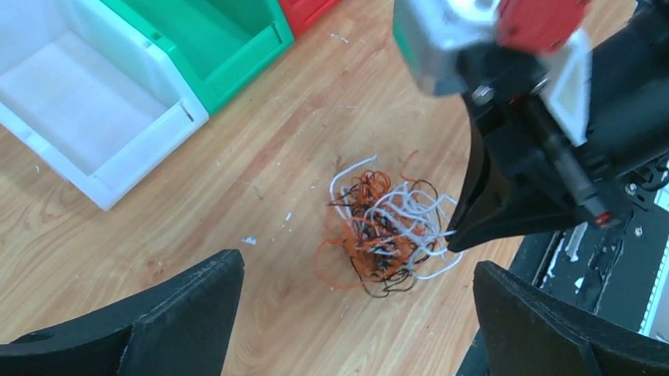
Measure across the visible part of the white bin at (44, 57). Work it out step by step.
Real size ≈ 12.2 cm
Edge pixels: (12, 131), (110, 10)
Size in the image = √((110 - 12)² + (131 - 10)²) = 156 px
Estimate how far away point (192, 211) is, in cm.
38.8
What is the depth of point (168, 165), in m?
0.40
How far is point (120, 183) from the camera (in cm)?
34.7
